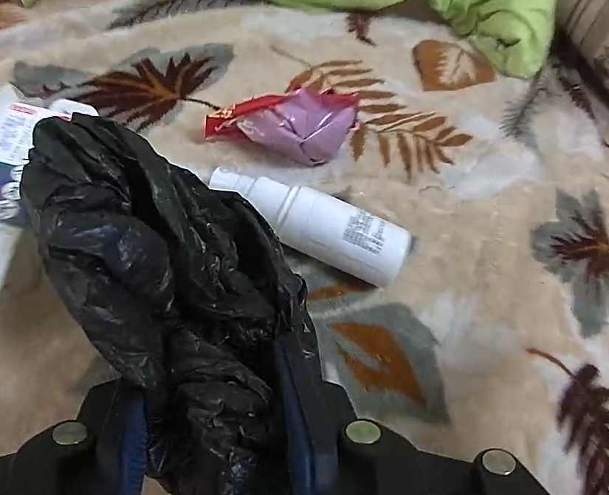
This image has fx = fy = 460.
Prompt: For the crumpled black plastic bag located at column 188, row 298 and the white bottle located at column 314, row 228, whose distance to the camera is larger?
Response: the white bottle

Prompt: Report the depth value at the bed located at column 477, row 328. Use m.
Response: 0.224 m

Prompt: Report the depth value at point column 4, row 136. Use m.
Response: 0.157 m

Prompt: How far back from the lens is point column 462, row 488? Use m.
Response: 0.071 m

